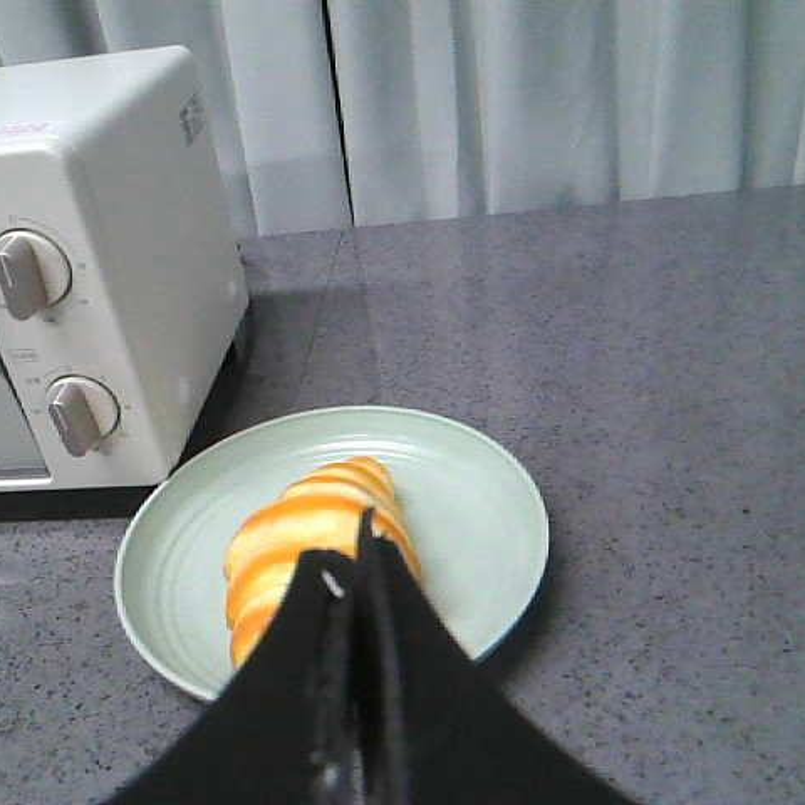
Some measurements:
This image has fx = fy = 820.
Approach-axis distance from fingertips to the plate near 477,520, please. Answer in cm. ~25.1cm
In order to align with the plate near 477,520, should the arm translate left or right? Right
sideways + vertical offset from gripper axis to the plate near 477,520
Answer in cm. Right by 6.3cm, then down by 13.0cm
